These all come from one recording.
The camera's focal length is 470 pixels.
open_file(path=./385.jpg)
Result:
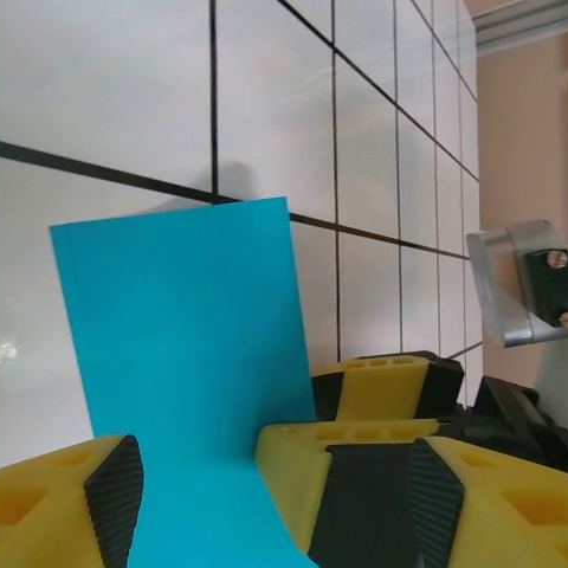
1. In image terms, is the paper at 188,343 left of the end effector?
Yes
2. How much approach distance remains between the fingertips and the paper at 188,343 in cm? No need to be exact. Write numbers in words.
Six centimetres
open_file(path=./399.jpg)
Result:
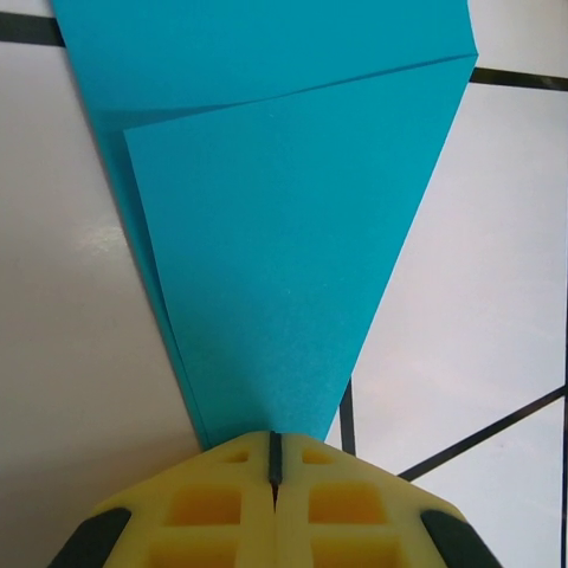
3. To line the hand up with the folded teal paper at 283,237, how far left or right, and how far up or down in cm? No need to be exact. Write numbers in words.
Right: zero centimetres, up: four centimetres
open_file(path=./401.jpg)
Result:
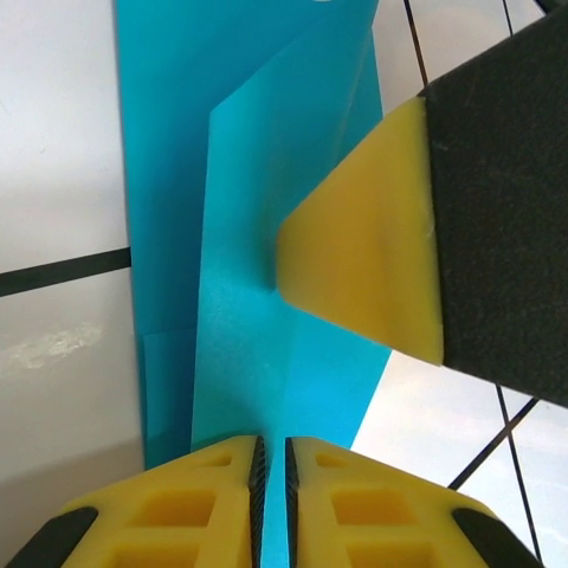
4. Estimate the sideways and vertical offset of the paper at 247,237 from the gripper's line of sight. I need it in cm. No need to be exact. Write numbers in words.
Left: one centimetre, up: four centimetres
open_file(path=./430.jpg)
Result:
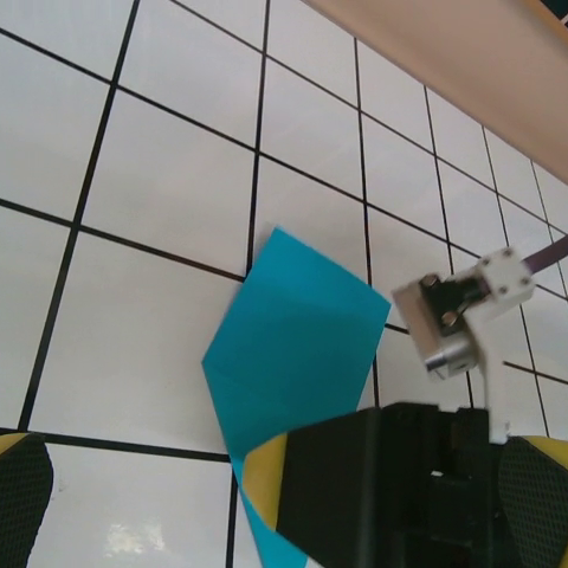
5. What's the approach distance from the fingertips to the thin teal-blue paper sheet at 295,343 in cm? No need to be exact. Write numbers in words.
Seventeen centimetres
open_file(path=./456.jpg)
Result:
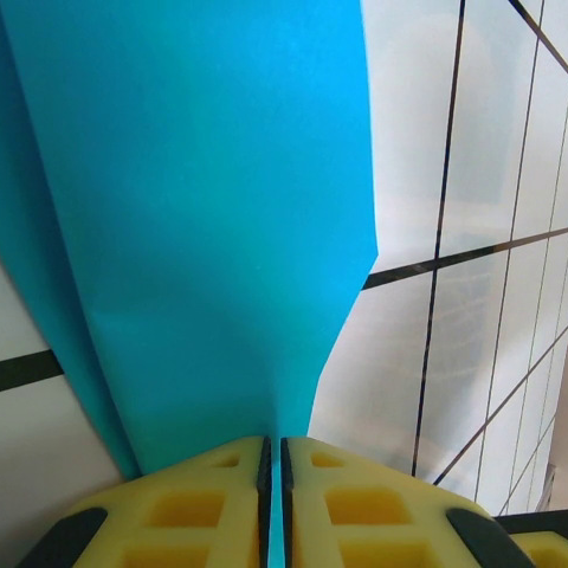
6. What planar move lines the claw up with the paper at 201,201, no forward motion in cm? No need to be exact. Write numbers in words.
Left: one centimetre, up: five centimetres
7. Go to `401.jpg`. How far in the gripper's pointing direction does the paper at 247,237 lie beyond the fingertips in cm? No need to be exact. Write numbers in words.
Three centimetres
